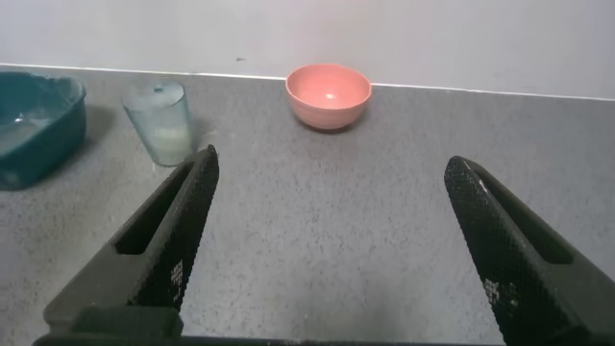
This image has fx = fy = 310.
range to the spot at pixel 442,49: 61.3 centimetres.
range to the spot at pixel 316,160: 50.4 centimetres.
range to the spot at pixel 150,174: 47.2 centimetres.
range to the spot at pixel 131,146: 51.3 centimetres.
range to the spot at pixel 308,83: 58.3 centimetres.
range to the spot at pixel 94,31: 62.2 centimetres.
